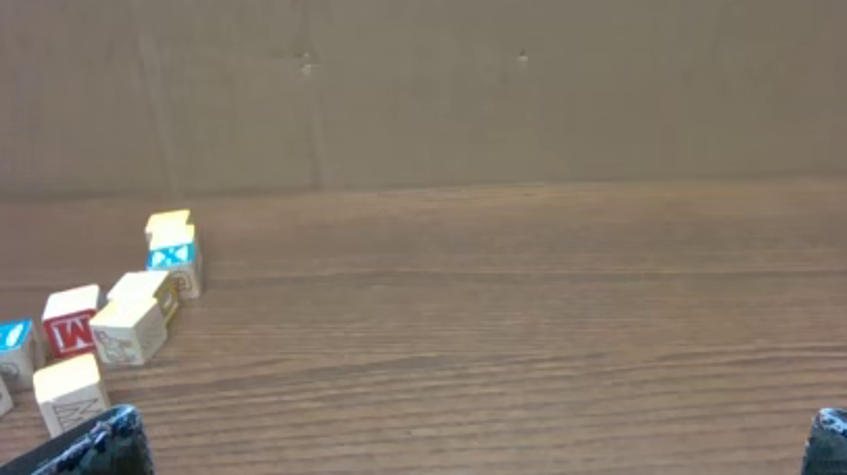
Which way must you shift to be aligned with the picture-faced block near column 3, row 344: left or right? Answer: left
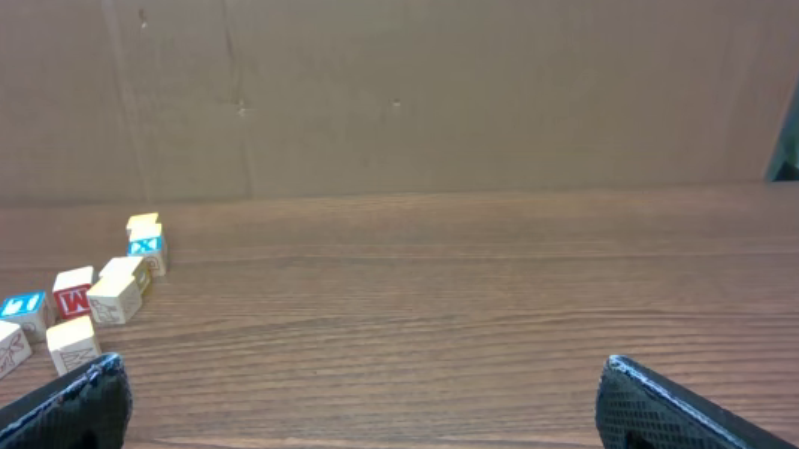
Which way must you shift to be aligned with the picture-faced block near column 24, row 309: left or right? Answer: left
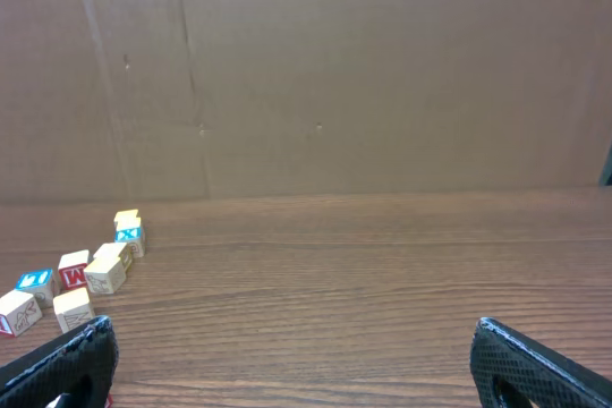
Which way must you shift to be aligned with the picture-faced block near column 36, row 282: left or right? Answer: left
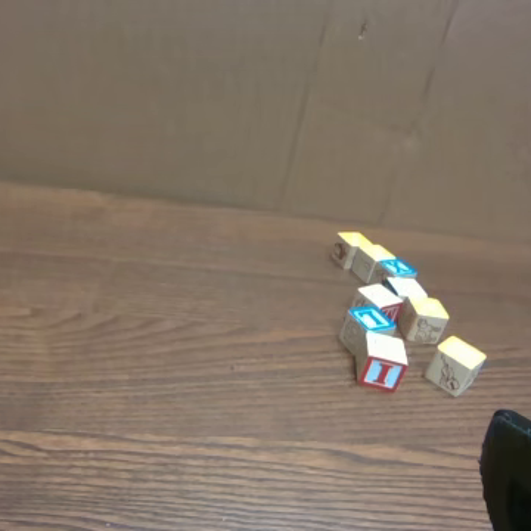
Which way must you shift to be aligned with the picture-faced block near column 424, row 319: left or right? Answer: right
